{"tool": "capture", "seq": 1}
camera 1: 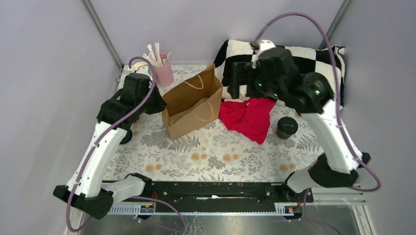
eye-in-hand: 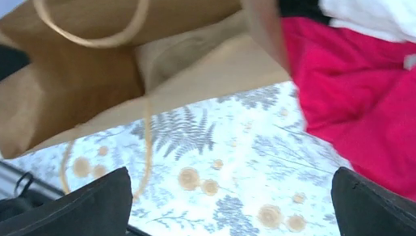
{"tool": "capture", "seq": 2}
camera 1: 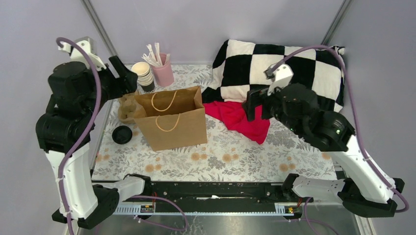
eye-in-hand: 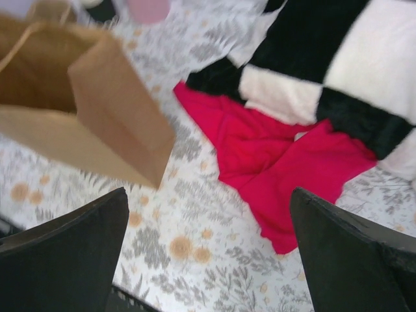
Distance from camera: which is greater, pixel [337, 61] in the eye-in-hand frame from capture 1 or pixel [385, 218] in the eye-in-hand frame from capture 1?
Pixel [337, 61] in the eye-in-hand frame from capture 1
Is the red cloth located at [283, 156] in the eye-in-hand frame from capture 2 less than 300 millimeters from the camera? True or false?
False
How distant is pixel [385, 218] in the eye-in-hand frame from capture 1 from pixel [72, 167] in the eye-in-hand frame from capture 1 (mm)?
Approximately 654 millimeters
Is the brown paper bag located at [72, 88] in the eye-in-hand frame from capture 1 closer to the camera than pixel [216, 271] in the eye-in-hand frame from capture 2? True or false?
True
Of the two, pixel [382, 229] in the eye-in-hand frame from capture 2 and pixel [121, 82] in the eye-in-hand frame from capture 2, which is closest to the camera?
Pixel [382, 229] in the eye-in-hand frame from capture 2
